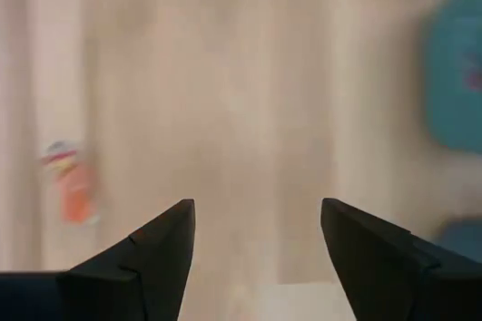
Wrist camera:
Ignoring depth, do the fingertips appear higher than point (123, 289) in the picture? yes
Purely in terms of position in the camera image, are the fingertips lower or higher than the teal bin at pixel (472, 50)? lower
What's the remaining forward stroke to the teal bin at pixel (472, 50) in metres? 0.096 metres
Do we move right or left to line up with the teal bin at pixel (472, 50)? right
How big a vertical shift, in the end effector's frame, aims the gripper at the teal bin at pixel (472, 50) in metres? 0.056 metres up
